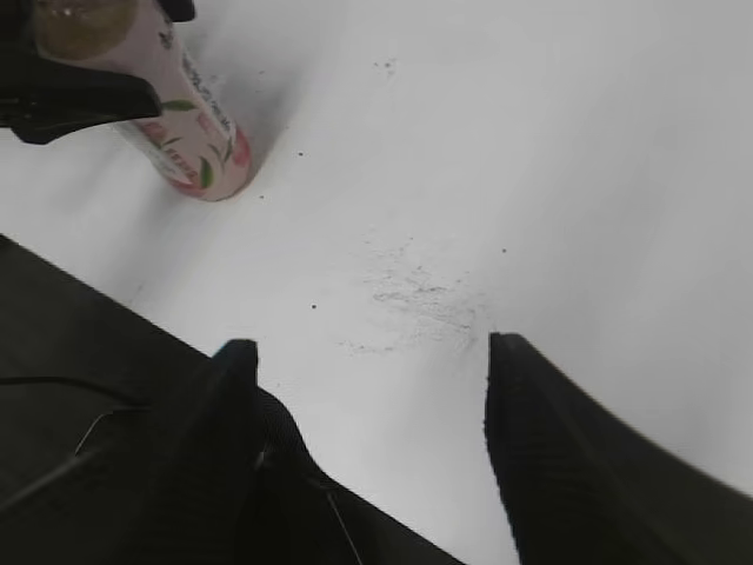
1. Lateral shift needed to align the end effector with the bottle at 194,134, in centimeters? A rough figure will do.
left by 10
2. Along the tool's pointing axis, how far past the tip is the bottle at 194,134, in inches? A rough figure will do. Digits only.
10
